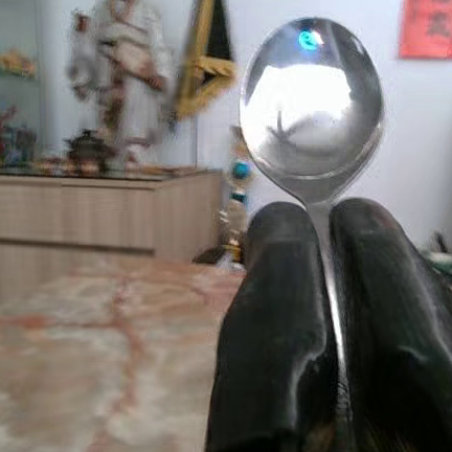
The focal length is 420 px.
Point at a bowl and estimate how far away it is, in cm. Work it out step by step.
Pixel: (312, 111)
Edges: (266, 176), (357, 39)
Apparent size = √((357 - 266)² + (176 - 39)²) = 164 px
Real size ≈ 4.6 cm
Distance from the camera = focal length · real size / apparent size = 420 · 4.6 / 164 = 11.8 cm
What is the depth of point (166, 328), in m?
0.549
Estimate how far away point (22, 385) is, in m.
0.399
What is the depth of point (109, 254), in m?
1.127
